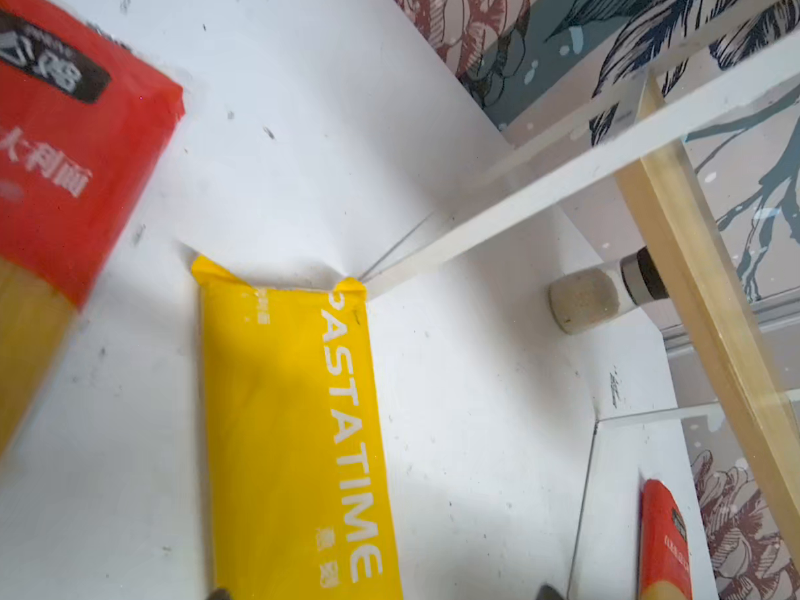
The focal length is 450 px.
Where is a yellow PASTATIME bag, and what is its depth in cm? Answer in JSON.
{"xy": [301, 513], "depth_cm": 18.4}
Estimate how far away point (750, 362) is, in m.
0.246
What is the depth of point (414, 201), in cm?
35.5
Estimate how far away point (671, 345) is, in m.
0.867
